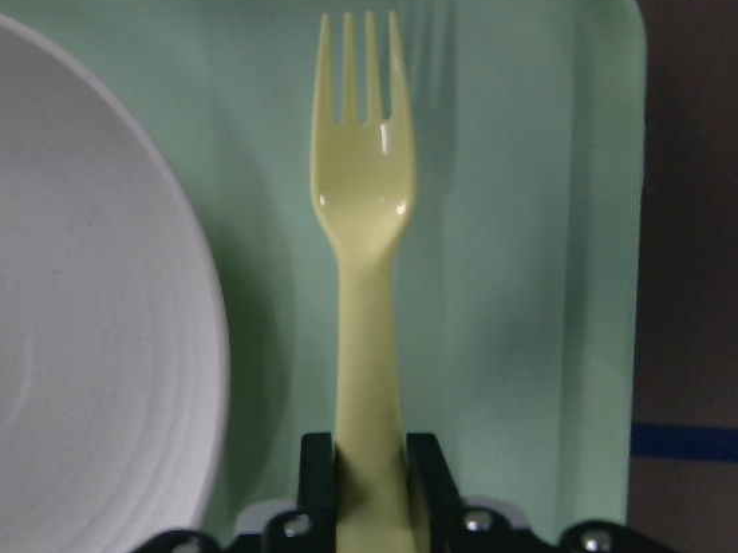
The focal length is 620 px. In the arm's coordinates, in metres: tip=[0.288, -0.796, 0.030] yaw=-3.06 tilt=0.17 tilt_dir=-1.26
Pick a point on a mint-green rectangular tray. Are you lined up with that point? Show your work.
Mint-green rectangular tray: at (196, 20)
Where the gripper would land: (369, 473)
Gap right in the image: about -0.047 m
Gap up in the image: about 0.127 m
Image right, in the arm's axes = (cos(yaw), sin(yaw)) = (cos(-3.06), sin(-3.06)) = (-0.997, -0.082)
Image up, in the arm's axes = (-sin(yaw), cos(yaw)) = (0.082, -0.997)
Move = gap right * image right + gap up * image up = -0.047 * (-0.997, -0.082) + 0.127 * (0.082, -0.997) = (0.057, -0.123) m
Target = tip + move = (0.288, -0.796) + (0.057, -0.123) = (0.345, -0.919) m
Distance to move = sqrt(0.057^2 + (-0.123)^2) = 0.136 m
Lined up (within 0.02 m)? 0.136 >= 0.02, so no
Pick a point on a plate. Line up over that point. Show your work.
Plate: at (59, 318)
Where the gripper would land: (369, 473)
Gap right in the image: about -0.089 m
Gap up in the image: about 0.041 m
Image right, in the arm's axes = (cos(yaw), sin(yaw)) = (cos(-3.06), sin(-3.06)) = (-0.997, -0.082)
Image up, in the arm's axes = (-sin(yaw), cos(yaw)) = (0.082, -0.997)
Move = gap right * image right + gap up * image up = -0.089 * (-0.997, -0.082) + 0.041 * (0.082, -0.997) = (0.092, -0.034) m
Target = tip + move = (0.288, -0.796) + (0.092, -0.034) = (0.380, -0.830) m
Distance to move = sqrt(0.092^2 + (-0.034)^2) = 0.098 m
Lined up before moving (within 0.02 m)? 0.098 >= 0.02, so no
